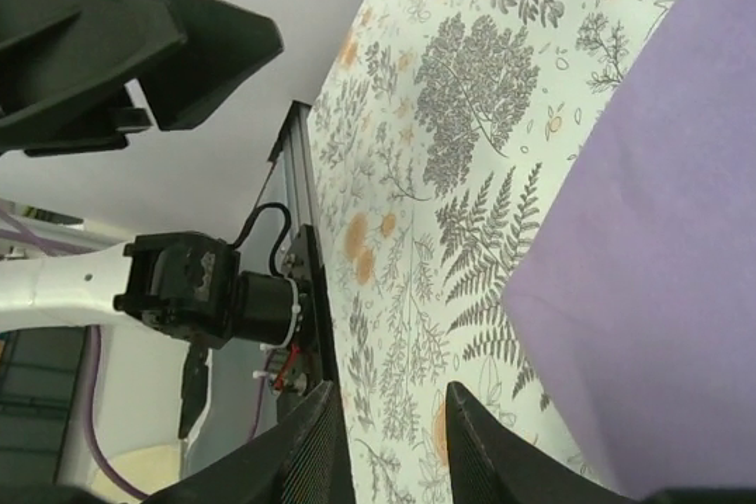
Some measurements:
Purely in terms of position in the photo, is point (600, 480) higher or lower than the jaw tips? Lower.
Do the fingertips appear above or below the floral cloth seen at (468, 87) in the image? Below.
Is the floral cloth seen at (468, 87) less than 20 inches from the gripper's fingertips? Yep.
